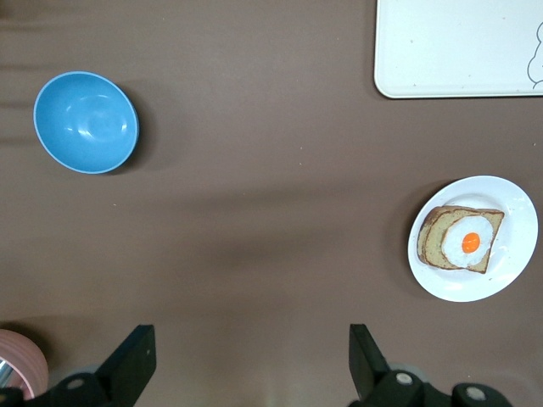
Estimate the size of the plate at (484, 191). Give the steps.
Real span ≈ 22.5 cm
Edges: (424, 288), (521, 190)
Span in the image = √((521 - 424)² + (288 - 190)²) = 138 px
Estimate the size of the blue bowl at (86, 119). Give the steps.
Real span ≈ 13.2 cm
Edges: (51, 156), (119, 89)
Span in the image = √((119 - 51)² + (156 - 89)²) = 95 px
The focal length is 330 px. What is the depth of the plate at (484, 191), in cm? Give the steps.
Depth = focal length × real span / span in the image = 330 × 22.5 / 138 = 53.8 cm
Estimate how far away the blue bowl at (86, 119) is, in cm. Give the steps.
Depth = focal length × real span / span in the image = 330 × 13.2 / 95 = 45.9 cm
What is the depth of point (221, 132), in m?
0.506
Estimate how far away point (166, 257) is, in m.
0.549
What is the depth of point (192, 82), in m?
0.486
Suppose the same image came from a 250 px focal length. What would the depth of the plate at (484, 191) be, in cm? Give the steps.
Depth = focal length × real span / span in the image = 250 × 22.5 / 138 = 40.8 cm
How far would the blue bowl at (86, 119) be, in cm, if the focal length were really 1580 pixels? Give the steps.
Depth = focal length × real span / span in the image = 1580 × 13.2 / 95 = 219.5 cm
